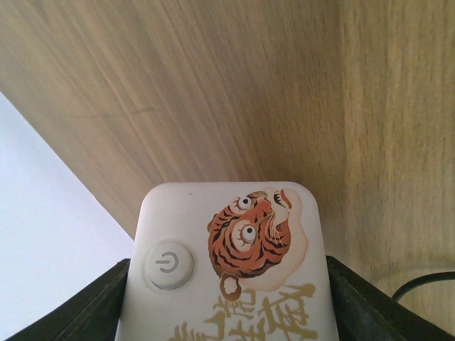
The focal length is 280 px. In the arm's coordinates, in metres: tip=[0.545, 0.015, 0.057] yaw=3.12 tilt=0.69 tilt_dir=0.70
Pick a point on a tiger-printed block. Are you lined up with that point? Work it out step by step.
Tiger-printed block: pixel (234, 235)
Spot straight below the gripper: (277, 193)
Error right in the image ≈ 0.000 m
Error up in the image ≈ 0.022 m, ignoring height (the point only appears below the landing spot because of the viewpoint)
Image right, in the arm's axes = (cos(yaw), sin(yaw)) = (cos(3.12), sin(3.12)) = (-1.000, 0.022)
Image up, in the arm's axes = (-sin(yaw), cos(yaw)) = (-0.022, -1.000)
Move = error right × image right + error up × image up = 0.000 × (-1.000, 0.022) + 0.022 × (-0.022, -1.000) = (0.000, -0.022) m
Goal = tip + move = (0.545, 0.015) + (0.000, -0.022) = (0.545, -0.007) m
Length of the move = √(0.000² + (-0.022)²) = 0.022 m
Lined up (within 0.02 m)? 0.022 ≥ 0.02, so no
